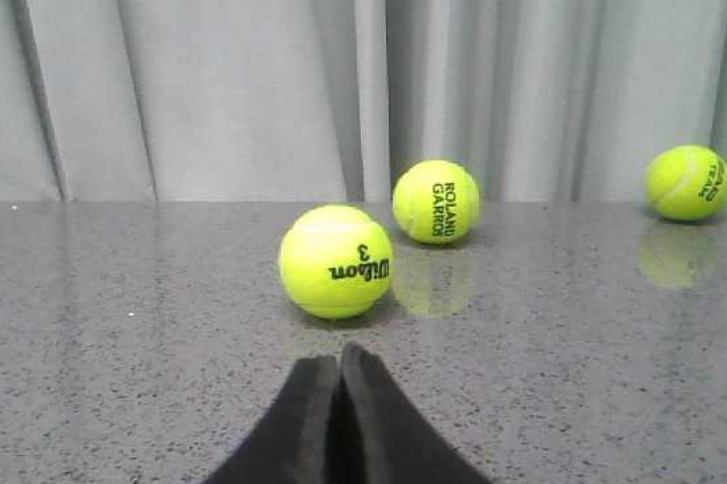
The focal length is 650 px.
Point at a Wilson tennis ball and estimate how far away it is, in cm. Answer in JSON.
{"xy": [333, 251], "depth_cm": 36.2}
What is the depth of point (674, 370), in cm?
33.1
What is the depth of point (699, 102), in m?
0.609
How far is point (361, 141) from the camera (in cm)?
65.0
